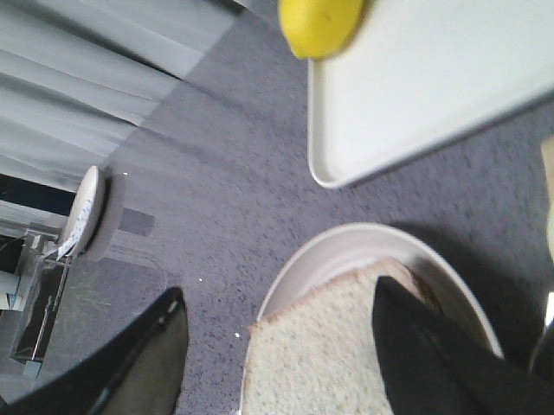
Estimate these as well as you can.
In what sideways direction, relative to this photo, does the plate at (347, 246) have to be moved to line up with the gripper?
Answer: Left.
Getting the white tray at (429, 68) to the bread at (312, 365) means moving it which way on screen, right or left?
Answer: Left.
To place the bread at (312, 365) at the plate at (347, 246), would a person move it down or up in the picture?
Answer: Up.
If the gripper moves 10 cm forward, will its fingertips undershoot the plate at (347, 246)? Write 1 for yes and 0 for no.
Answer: 1
